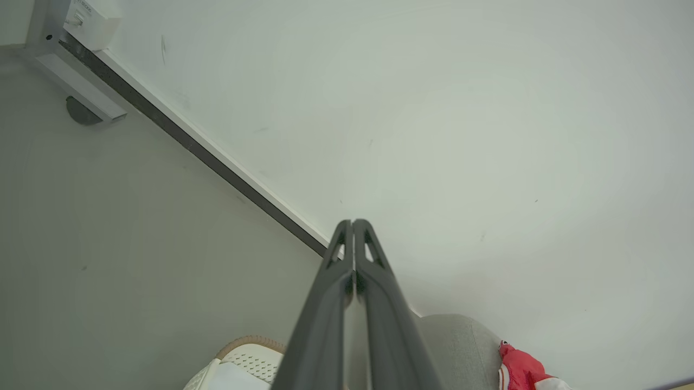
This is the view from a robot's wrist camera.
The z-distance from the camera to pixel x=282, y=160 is sixty-nine centimetres.
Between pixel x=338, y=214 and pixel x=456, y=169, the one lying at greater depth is pixel x=338, y=214.
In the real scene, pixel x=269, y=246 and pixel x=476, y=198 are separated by fifty-seven centimetres, point to point.
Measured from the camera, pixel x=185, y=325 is forty-eight centimetres away.
